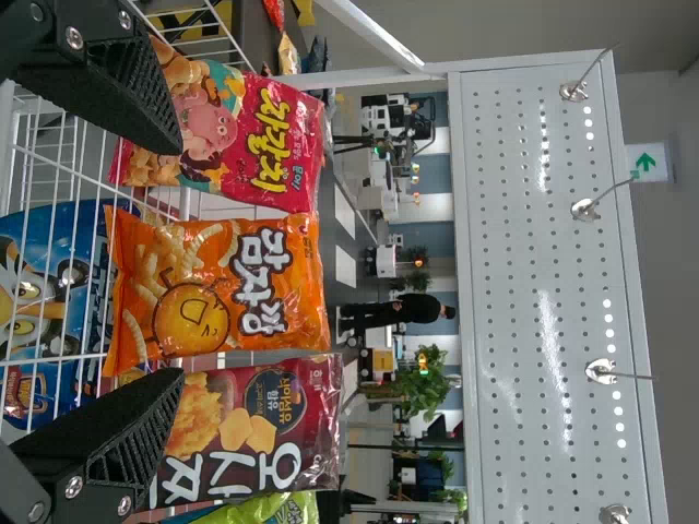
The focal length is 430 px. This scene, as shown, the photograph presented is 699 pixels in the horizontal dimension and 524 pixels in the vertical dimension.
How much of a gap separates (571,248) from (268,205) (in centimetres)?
35.2

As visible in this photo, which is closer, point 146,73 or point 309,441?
point 146,73

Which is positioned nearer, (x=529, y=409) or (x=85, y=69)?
(x=85, y=69)

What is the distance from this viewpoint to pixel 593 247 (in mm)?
474

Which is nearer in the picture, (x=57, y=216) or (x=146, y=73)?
(x=146, y=73)

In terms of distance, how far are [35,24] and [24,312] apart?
48.7cm

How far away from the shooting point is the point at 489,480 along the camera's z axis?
1.473 feet

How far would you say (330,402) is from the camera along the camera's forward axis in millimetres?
497

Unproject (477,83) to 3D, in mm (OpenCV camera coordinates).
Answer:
(150, -215, 522)

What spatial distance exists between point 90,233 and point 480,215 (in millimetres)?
459

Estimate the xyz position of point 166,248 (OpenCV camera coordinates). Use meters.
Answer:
(-0.190, -0.011, 0.435)

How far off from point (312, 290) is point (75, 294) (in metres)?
0.269

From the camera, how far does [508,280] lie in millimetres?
481

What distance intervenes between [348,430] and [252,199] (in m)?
5.959

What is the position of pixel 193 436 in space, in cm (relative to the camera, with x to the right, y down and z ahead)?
(-15.8, 17.5, 42.2)

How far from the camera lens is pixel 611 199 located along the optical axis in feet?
1.574

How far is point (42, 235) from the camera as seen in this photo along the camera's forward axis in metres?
0.485

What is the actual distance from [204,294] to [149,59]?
34.9 centimetres

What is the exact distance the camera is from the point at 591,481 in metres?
0.433

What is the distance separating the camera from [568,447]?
1.456 ft

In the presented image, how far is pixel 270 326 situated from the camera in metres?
0.473
